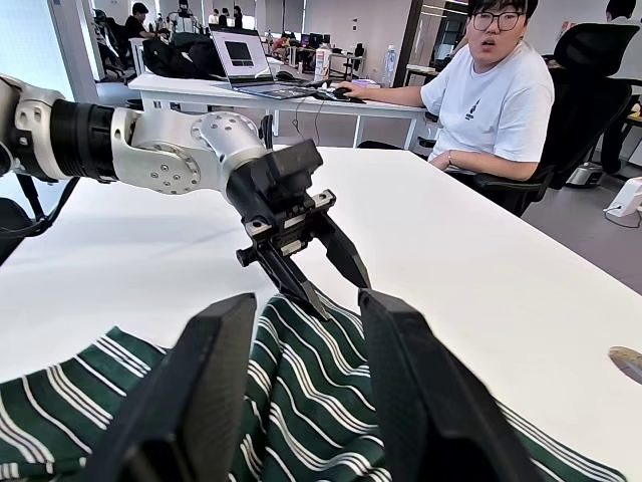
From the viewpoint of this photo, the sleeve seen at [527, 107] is 90 centimeters away.
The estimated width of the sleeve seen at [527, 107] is 13 centimeters.
